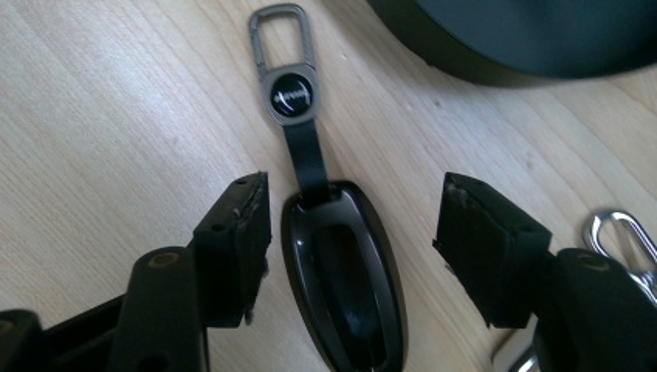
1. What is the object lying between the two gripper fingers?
It is a key fob with a short strap and a metal clip.
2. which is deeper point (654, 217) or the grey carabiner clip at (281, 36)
point (654, 217)
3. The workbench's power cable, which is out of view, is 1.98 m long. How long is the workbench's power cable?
The workbench's power cable is 1.98 m long.
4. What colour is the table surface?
Light wood brown
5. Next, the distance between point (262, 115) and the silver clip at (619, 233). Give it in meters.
0.160 metres
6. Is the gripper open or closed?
The gripper is open.
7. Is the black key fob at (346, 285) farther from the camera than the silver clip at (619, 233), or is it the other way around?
the silver clip
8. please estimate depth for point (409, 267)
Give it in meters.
0.143 metres
